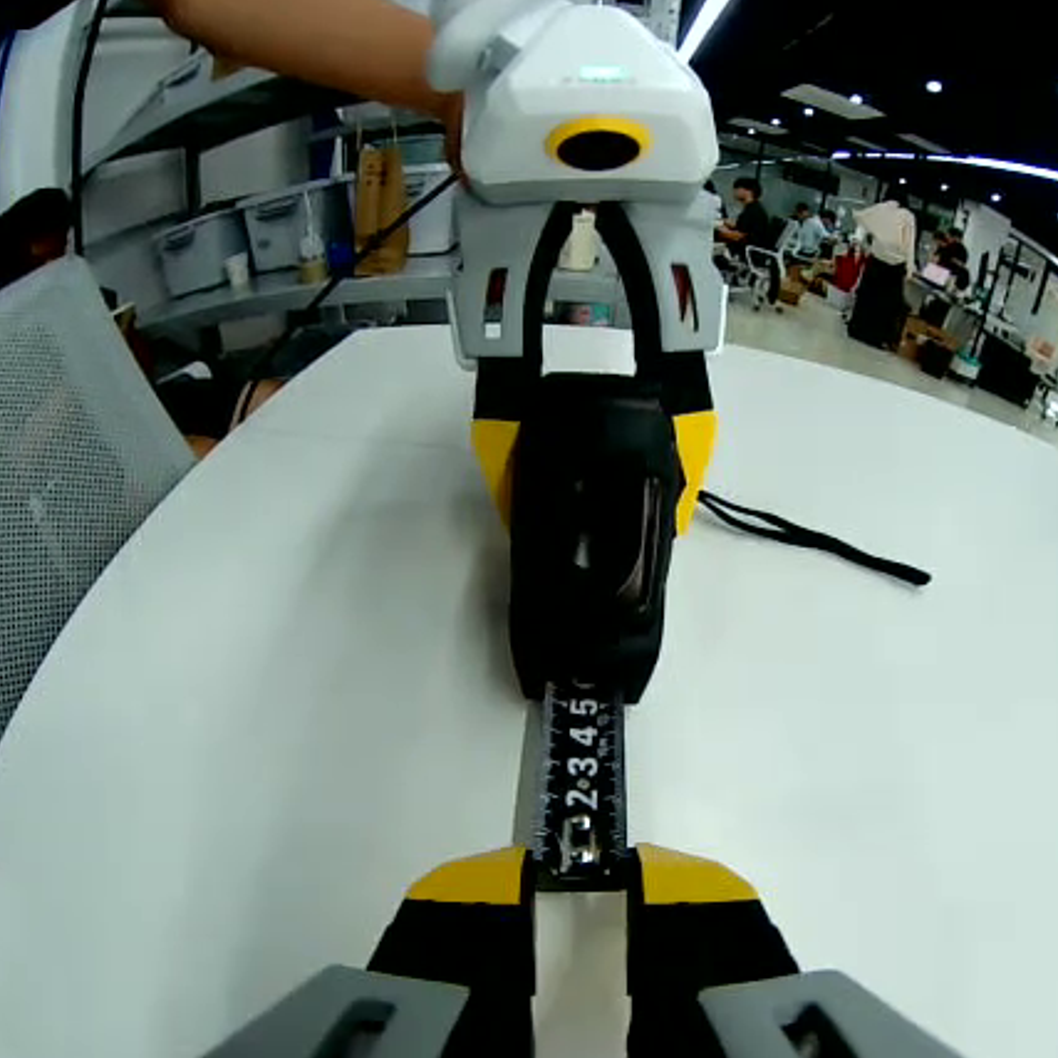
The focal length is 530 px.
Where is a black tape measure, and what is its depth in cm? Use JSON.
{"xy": [583, 831], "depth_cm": 12.1}
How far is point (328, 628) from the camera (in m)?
0.18
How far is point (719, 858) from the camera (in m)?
0.14
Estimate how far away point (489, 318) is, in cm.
16.2
